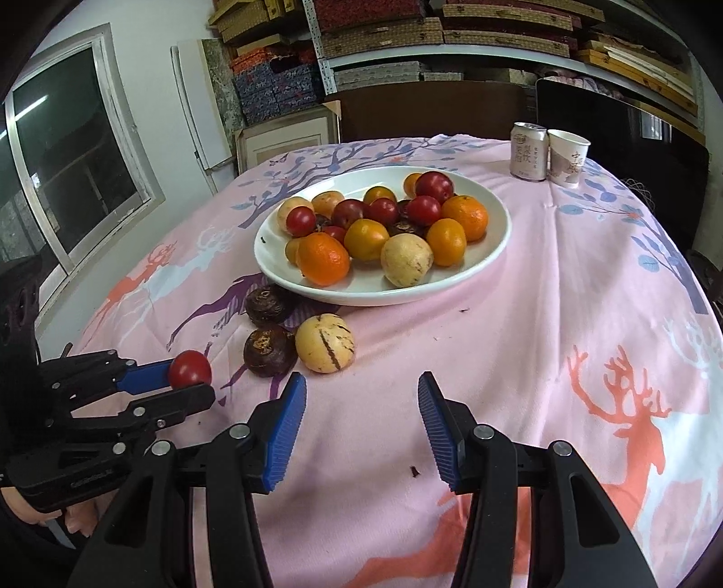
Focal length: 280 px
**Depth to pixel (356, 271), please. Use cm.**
24.7

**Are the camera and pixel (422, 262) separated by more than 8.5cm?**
yep

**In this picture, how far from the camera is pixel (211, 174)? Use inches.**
49.5

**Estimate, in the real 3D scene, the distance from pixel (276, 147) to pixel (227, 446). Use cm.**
150.3

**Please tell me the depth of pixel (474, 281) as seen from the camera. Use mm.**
224

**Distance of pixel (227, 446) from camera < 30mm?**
nope

